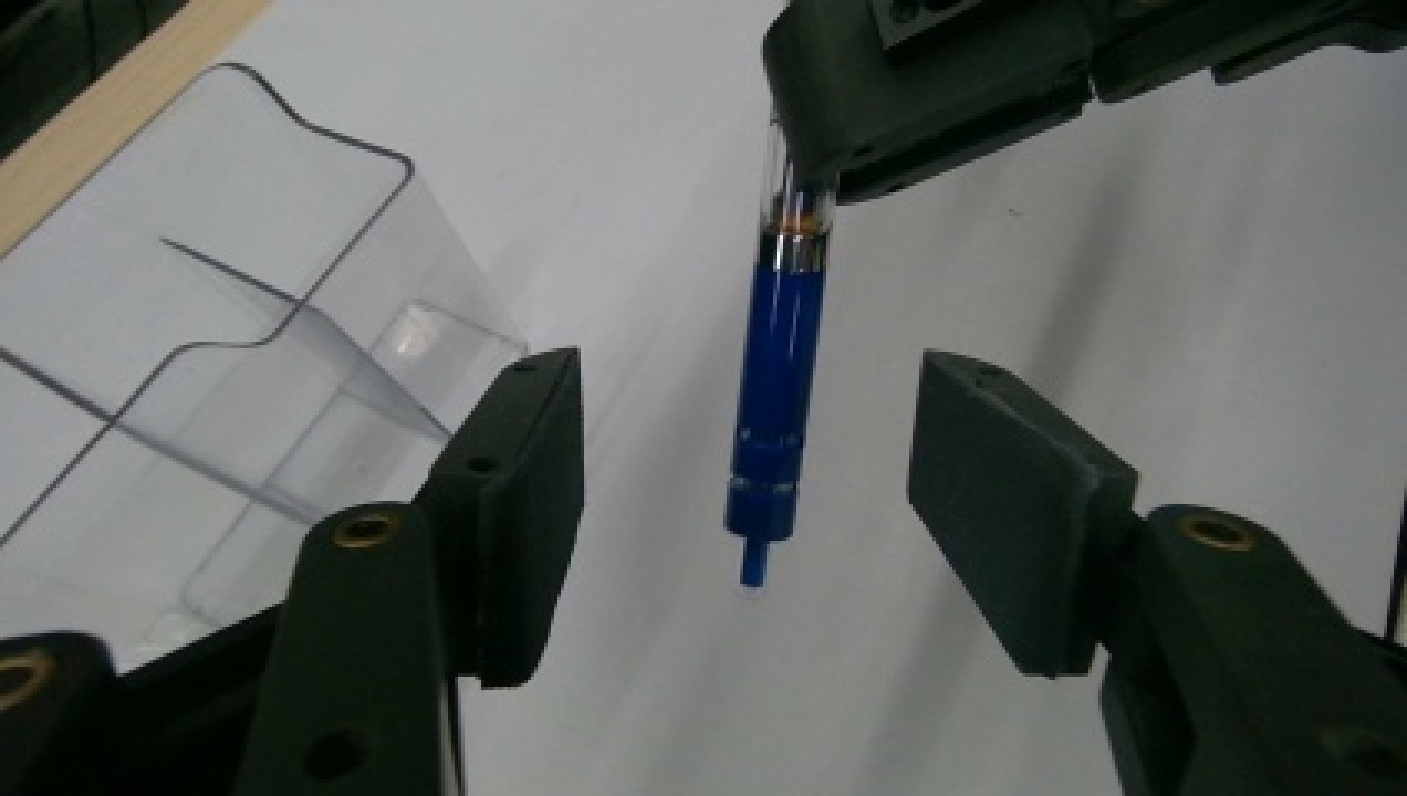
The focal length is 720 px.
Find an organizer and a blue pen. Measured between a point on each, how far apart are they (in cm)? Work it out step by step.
Organizer: pixel (260, 436), depth: about 16.0 cm
Blue pen: pixel (798, 203), depth: about 10.8 cm
Offset across the image: about 12.0 cm
Depth offset = 16.0 - 10.8 = 5.2 cm
Straight-line distance = sqrt(offset across the image^2 + depth offset^2) = sqrt(12.0^2 + 5.2^2) = 13.1 cm
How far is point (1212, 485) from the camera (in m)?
0.200
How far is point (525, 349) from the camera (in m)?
0.248
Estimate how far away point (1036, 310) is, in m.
0.231
